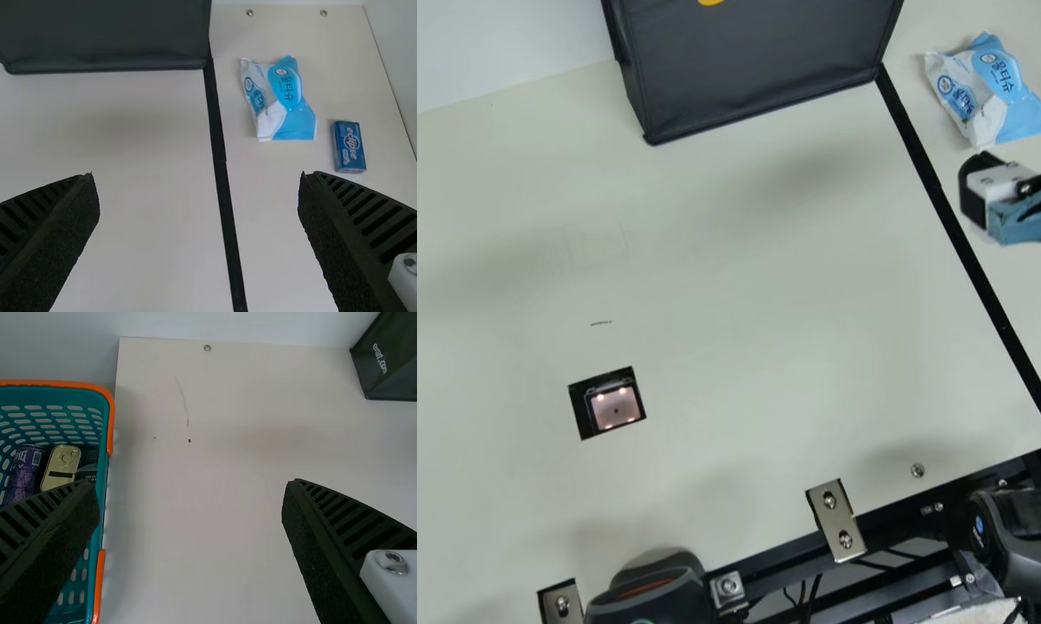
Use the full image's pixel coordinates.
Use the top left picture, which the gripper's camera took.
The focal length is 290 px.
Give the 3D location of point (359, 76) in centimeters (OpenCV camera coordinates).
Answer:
(25.9, -13.7, 49.2)

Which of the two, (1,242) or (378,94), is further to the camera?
(378,94)

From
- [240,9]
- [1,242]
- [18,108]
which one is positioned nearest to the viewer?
[1,242]

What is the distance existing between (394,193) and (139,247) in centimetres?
37.2

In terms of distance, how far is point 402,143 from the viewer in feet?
1.482

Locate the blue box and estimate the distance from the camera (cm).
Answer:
[349,146], 42.2 cm

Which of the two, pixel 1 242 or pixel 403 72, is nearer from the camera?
pixel 1 242

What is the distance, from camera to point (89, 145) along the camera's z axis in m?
0.412

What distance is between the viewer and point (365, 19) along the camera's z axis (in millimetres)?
541

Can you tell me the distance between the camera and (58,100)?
433mm

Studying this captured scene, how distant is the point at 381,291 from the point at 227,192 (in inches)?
13.57

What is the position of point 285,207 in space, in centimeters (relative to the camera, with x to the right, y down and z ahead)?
(10.7, 7.1, 40.2)

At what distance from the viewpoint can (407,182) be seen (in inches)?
16.89

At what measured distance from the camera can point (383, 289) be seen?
0.195ft

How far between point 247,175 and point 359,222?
0.334 m

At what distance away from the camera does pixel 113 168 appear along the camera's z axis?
40.4 cm

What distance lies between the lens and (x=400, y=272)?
0.191 feet

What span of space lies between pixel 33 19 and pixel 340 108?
448 mm
